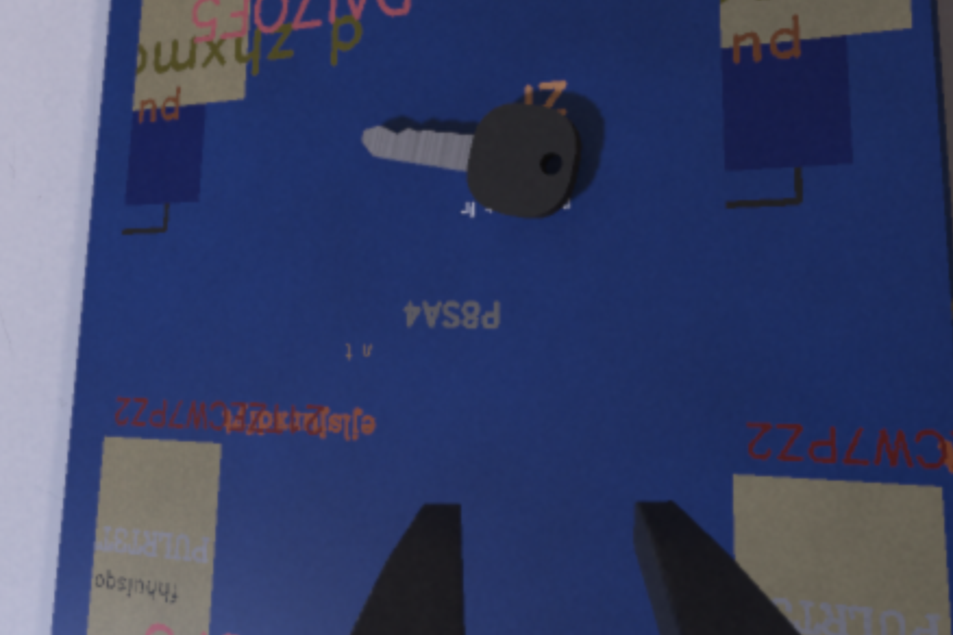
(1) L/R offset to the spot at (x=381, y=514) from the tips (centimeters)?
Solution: Left 2.1 cm
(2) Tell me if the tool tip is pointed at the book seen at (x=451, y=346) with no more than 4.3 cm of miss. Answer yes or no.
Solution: Yes
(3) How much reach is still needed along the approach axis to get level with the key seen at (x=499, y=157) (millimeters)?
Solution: 83 mm
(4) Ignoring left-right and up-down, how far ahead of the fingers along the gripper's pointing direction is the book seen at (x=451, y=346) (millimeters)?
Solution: 76 mm
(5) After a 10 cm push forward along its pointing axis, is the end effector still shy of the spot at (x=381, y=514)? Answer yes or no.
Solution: No
